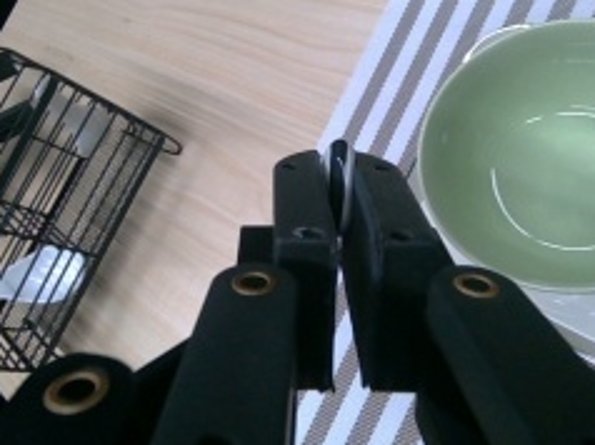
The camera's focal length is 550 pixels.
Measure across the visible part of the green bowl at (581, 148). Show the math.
Actual size: about 11.8 cm
Edges: (581, 21), (581, 291)
Size in the image = 291 - 21 = 270 px
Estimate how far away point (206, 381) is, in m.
0.05
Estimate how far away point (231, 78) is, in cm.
43.7
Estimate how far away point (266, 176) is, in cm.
38.8
